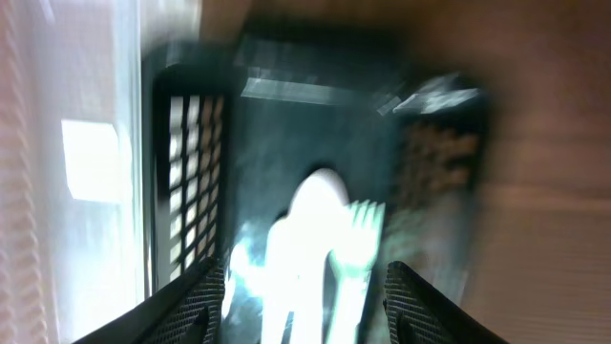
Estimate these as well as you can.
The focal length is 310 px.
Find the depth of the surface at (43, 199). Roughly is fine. Roughly 21 centimetres from the viewpoint.
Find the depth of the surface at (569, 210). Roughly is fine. Roughly 20 centimetres from the viewpoint.
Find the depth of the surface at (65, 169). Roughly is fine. Roughly 20 centimetres from the viewpoint.
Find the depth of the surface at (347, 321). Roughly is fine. Roughly 22 centimetres from the viewpoint.
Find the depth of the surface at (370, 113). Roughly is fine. Roughly 19 centimetres from the viewpoint.
